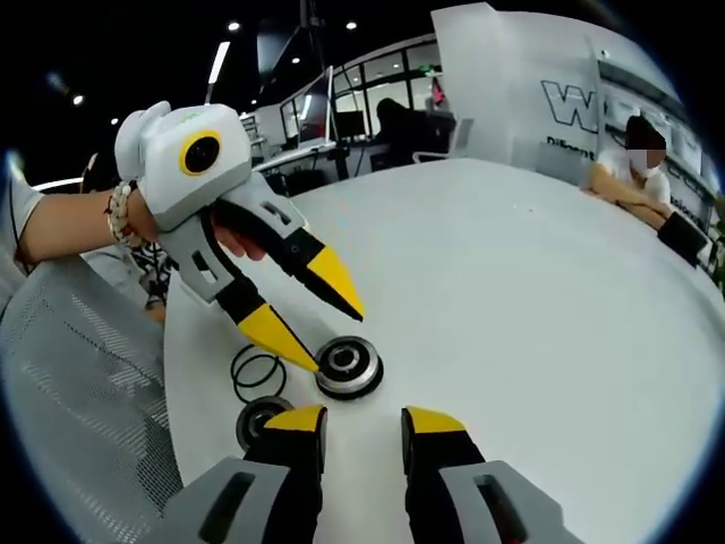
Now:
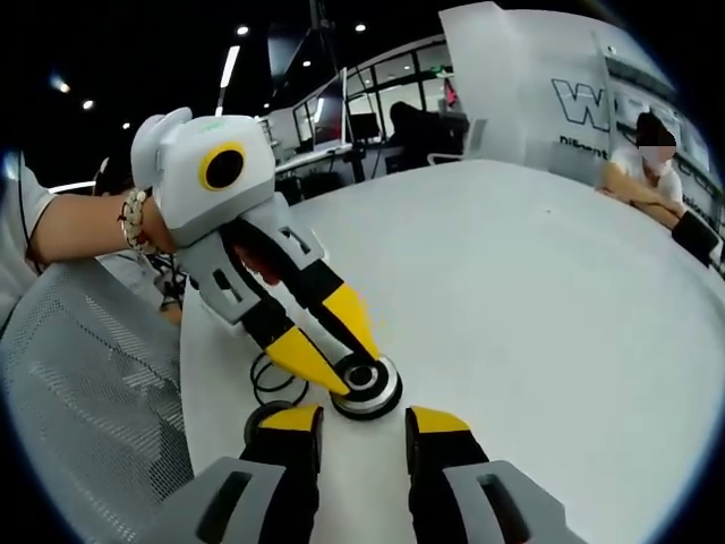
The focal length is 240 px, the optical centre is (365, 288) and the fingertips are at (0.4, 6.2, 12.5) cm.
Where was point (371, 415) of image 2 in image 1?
[352, 394]
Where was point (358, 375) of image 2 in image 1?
[341, 357]
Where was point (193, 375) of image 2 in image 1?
[177, 373]
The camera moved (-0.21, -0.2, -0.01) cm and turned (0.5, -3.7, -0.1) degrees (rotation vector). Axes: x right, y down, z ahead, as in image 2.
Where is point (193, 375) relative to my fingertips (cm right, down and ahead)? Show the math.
Match in image 1: (177, 373)
Lens distortion: too large to triangulate
Depth ≈ 16.6 cm
Right of the camera ≈ -15.6 cm
Down from the camera ≈ 7.9 cm
Offset = (right, down, depth) - fingertips = (-15.6, 7.9, 16.6) - (0.4, 6.2, 12.5) = (-16.0, 1.7, 4.1) cm
Between the fingers? no
